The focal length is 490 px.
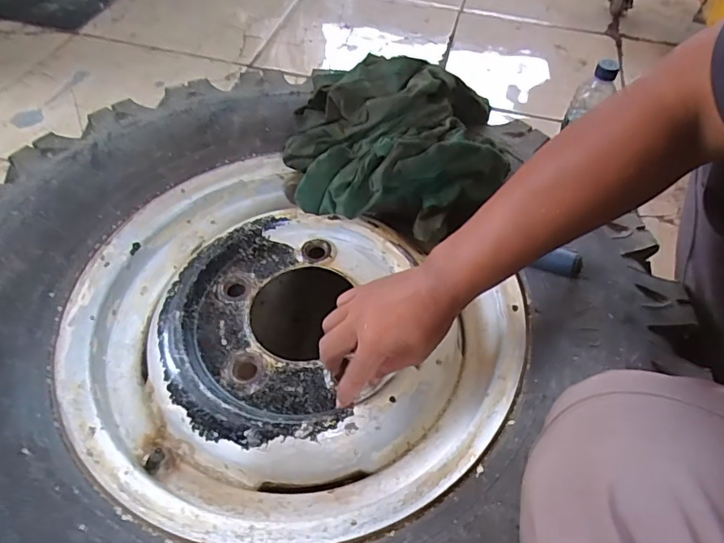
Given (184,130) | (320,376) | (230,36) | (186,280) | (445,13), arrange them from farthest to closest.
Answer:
(445,13) > (230,36) > (184,130) > (186,280) > (320,376)

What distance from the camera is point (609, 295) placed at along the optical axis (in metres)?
0.456

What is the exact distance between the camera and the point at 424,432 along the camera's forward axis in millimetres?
465

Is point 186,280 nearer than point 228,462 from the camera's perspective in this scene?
No

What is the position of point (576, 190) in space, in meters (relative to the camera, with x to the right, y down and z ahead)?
(0.150, -0.056, 0.329)

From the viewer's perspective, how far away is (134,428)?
46.5 cm

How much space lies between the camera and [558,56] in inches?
43.81

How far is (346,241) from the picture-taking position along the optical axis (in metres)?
0.572

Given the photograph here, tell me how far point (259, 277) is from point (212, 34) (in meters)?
0.781

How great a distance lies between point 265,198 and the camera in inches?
25.00

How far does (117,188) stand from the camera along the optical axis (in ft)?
1.833

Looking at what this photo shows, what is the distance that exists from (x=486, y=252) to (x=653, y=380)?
16.7cm

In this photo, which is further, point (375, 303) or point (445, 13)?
point (445, 13)

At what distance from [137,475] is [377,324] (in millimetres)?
225

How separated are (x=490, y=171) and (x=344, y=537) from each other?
0.369 meters

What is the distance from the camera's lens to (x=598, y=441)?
0.209m

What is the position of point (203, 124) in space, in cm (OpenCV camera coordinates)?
(-19.0, -17.8, 61.3)

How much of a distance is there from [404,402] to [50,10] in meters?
1.263

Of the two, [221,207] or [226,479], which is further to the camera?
[221,207]

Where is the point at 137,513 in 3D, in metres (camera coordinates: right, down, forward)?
(-0.166, 0.181, 0.383)

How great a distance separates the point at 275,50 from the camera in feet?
3.584

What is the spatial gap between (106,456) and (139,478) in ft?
0.112

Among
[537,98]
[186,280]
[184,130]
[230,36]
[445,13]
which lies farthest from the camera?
[445,13]
